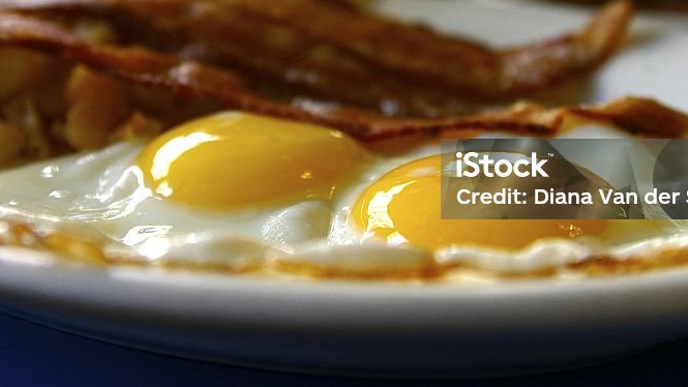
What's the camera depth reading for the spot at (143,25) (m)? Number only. 0.306
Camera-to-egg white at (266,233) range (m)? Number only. 0.242
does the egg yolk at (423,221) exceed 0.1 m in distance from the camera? yes
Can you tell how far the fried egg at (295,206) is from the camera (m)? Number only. 0.250
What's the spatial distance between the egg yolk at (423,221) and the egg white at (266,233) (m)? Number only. 0.026
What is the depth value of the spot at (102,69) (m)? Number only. 0.282
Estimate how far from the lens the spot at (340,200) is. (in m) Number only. 0.253
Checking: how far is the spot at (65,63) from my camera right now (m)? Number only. 0.286
